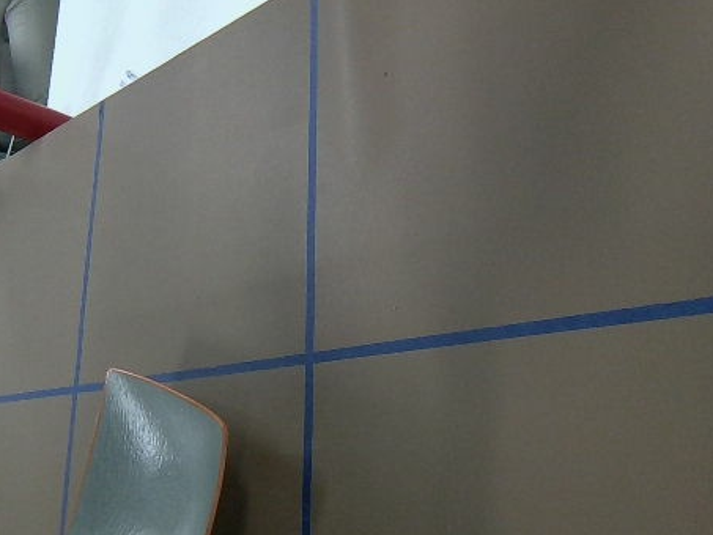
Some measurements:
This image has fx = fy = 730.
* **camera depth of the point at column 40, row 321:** 0.990 m
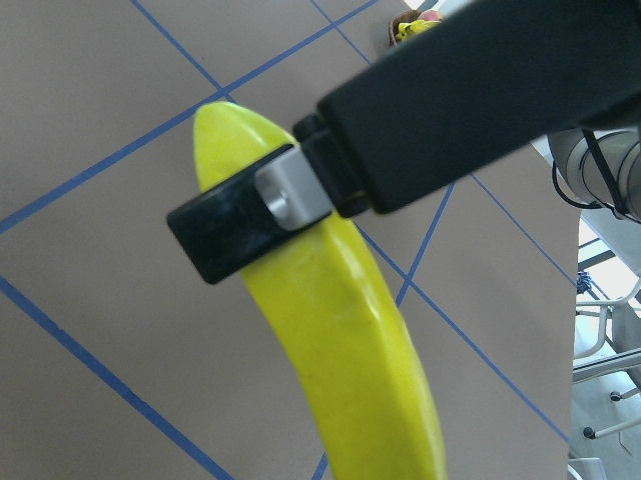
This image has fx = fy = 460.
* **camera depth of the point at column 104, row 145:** 0.524 m
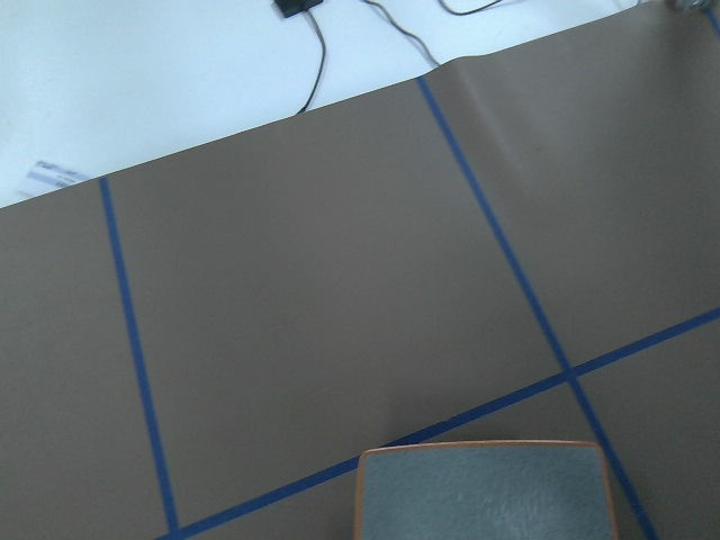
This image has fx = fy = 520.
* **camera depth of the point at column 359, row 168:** 0.614 m
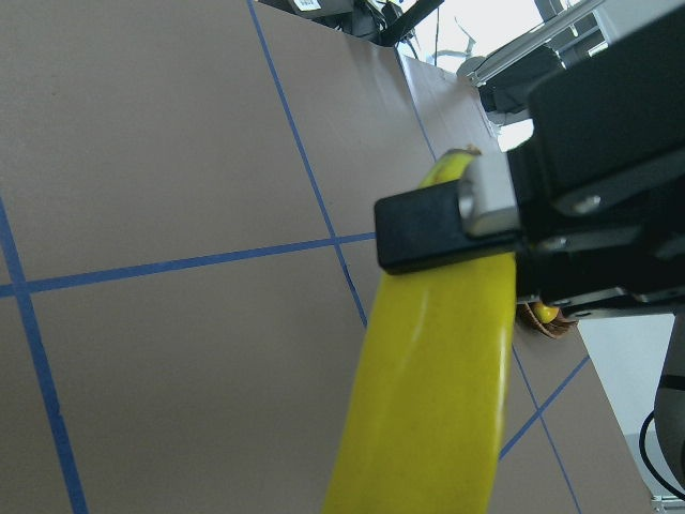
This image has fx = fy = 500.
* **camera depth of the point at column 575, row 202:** 0.105 m
